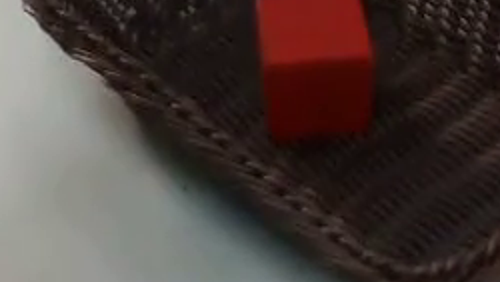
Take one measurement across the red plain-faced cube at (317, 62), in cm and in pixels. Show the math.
Real size ≈ 4.9 cm
Endpoints: (262, 68), (372, 57)
Size in pixels = √((372 − 262)² + (68 − 57)²) = 111 px
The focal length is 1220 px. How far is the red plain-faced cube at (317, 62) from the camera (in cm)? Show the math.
Distance from the camera = focal length × real size / size in pixels = 1220 × 4.9 / 111 = 53.9 cm
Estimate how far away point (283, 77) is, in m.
0.545
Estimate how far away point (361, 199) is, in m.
0.548
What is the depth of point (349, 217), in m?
0.540
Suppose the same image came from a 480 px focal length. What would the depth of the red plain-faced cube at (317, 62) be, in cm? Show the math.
Distance from the camera = focal length × real size / size in pixels = 480 × 4.9 / 111 = 21.2 cm
